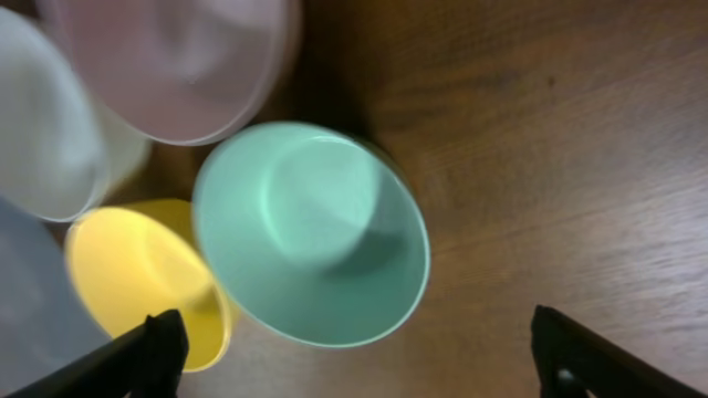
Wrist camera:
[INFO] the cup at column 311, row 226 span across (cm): 12
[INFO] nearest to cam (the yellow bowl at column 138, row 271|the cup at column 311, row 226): cup
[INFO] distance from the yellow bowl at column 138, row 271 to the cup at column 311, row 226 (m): 0.15
